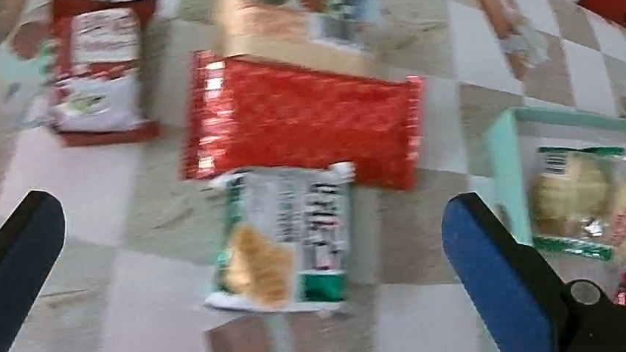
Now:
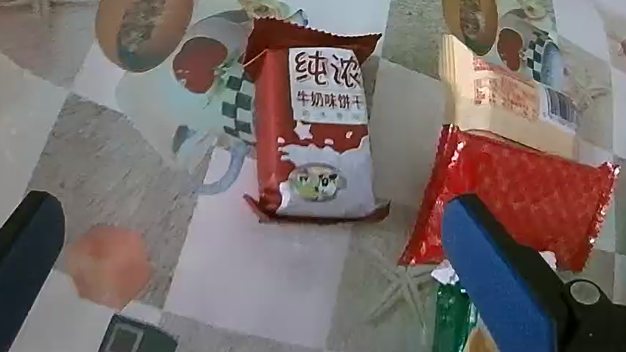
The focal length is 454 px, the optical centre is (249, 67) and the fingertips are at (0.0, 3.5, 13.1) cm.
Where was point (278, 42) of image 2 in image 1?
[70, 11]
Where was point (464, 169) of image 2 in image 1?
[225, 88]
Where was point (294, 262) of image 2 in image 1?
[92, 175]
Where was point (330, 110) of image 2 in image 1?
[104, 52]
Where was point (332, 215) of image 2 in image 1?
[101, 129]
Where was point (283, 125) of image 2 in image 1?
[66, 65]
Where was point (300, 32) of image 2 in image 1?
[86, 2]
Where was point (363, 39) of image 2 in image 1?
[142, 1]
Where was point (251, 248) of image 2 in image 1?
[59, 165]
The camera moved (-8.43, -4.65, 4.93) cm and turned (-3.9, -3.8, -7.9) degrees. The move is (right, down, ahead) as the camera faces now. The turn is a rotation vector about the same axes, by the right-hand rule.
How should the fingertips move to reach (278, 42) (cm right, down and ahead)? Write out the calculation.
In image 1: (70, 11)
Lens distortion: too large to triangulate
Estimated depth ≈ 17.5 cm
Right of the camera = (x − centre x) × depth / focal length = (278 − 249) × 17.5 / 454 = 1.1 cm
Down from the camera = (y − centre y) × depth / focal length = (42 − 67) × 17.5 / 454 = -1.0 cm
Offset = (right, down, depth) − fingertips = (1.1, -1.0, 17.5) − (0.0, 3.5, 13.1) = (1.1, -4.5, 4.4) cm
Between the fingers? no
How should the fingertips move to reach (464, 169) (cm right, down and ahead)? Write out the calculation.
In image 1: (225, 88)
Lens distortion: too large to triangulate
Estimated depth ≈ 16.1 cm
Right of the camera ≈ 8.4 cm
Down from the camera ≈ 4.0 cm
Offset = (right, down, depth) − fingertips = (8.4, 4.0, 16.1) − (0.0, 3.5, 13.1) = (8.4, 0.5, 3.0) cm
Between the fingers? no
